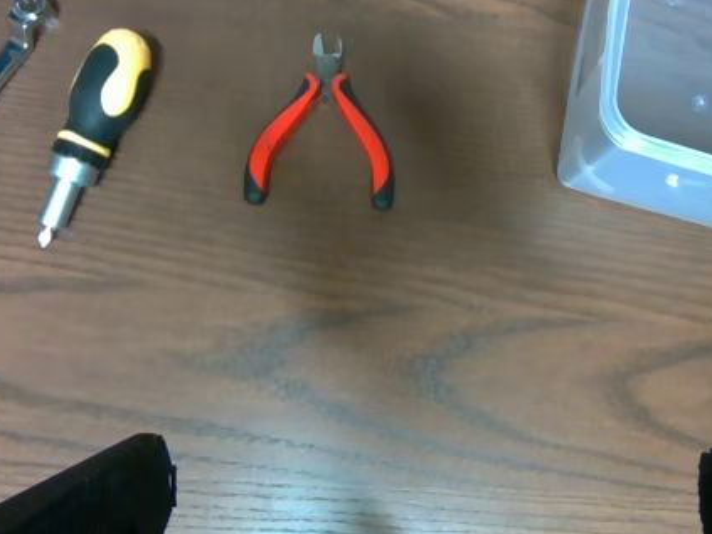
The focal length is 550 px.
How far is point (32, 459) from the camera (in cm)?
26.7
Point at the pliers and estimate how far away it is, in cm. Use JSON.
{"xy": [325, 83], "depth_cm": 31.9}
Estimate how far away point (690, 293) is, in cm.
33.0
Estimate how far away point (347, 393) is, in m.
0.293
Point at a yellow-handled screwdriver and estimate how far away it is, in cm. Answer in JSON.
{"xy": [111, 81], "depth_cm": 27.6}
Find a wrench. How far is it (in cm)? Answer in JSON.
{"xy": [34, 14], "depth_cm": 29.4}
